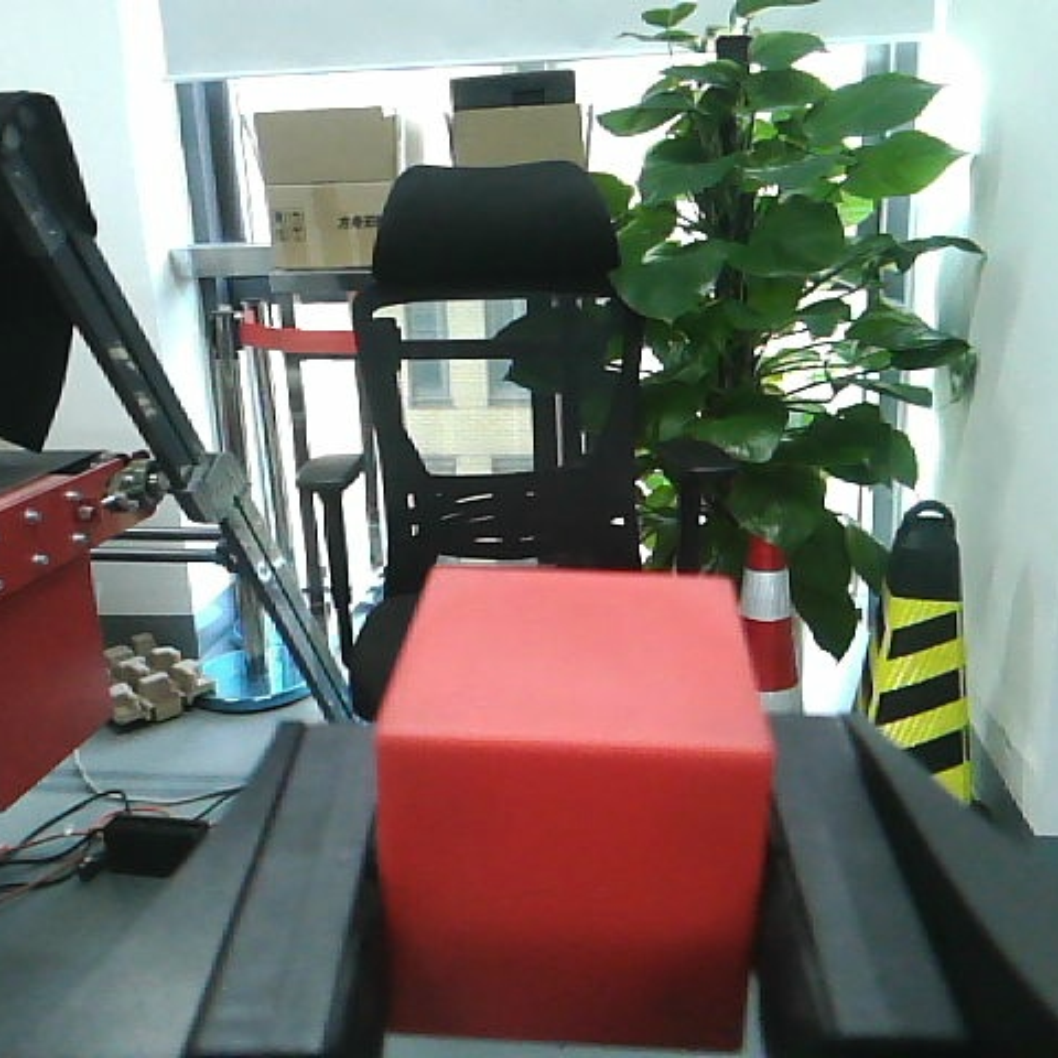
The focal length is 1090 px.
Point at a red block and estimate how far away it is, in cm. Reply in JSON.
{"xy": [574, 748], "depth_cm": 8.4}
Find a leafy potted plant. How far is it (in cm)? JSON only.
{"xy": [757, 265], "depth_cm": 185.2}
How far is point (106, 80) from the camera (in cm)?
237.9
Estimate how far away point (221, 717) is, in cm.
250.4
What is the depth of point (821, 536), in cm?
199.2
